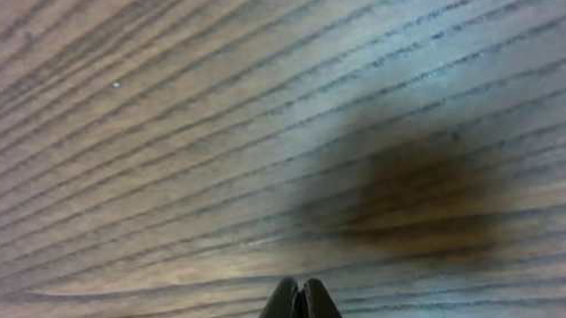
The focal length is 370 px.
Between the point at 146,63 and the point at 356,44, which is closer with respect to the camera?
the point at 356,44

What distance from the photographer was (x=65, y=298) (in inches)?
6.14

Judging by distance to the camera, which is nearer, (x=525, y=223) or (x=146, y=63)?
(x=525, y=223)

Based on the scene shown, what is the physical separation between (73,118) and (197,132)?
0.184 feet

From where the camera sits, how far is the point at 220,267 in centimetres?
13.2

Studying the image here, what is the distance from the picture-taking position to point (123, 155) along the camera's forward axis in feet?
0.47

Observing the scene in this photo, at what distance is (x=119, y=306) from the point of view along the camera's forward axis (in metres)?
0.15

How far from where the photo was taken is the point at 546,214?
0.324 feet

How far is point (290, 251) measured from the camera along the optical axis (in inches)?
4.85

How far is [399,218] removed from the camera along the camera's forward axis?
0.365ft

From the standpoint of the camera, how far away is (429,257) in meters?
0.11

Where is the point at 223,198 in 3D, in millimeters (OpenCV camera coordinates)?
(-21, 14, 130)

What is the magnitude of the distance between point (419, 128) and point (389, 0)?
3.9cm

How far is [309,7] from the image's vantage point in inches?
4.58

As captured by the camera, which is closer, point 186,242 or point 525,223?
point 525,223

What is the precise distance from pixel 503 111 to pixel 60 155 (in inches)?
6.32

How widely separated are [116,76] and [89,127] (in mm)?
23

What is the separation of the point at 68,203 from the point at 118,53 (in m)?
0.06

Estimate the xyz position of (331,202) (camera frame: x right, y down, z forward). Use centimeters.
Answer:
(1.6, 1.4, 11.8)

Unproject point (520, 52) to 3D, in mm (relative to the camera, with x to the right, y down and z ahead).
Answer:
(66, -29, 98)
